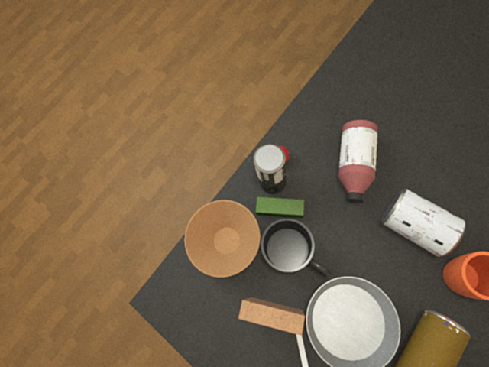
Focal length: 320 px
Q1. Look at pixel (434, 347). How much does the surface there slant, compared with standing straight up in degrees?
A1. 68 deg

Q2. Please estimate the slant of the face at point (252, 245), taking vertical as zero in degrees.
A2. 41 deg

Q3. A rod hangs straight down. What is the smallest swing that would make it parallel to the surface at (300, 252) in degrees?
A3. 90 deg

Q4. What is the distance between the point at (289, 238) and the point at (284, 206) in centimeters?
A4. 6 cm

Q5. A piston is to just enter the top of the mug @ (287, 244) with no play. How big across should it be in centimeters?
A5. 8 cm

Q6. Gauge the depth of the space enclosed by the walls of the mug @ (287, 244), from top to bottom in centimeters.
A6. 7 cm

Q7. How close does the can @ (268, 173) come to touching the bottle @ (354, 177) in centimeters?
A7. 10 cm

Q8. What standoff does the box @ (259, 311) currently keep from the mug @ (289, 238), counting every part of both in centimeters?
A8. 6 cm

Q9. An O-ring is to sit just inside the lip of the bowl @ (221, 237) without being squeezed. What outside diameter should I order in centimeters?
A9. 14 cm

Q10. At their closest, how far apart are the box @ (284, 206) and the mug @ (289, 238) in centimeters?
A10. 2 cm

